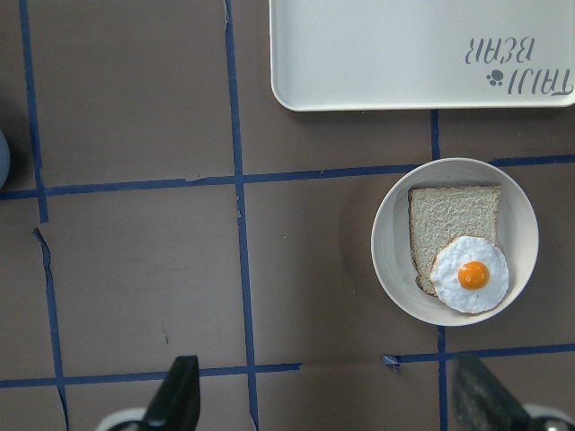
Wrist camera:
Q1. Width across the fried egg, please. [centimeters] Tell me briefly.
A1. Approximately 9.3 cm.

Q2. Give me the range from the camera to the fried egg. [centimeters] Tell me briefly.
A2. It's about 48.4 cm away.

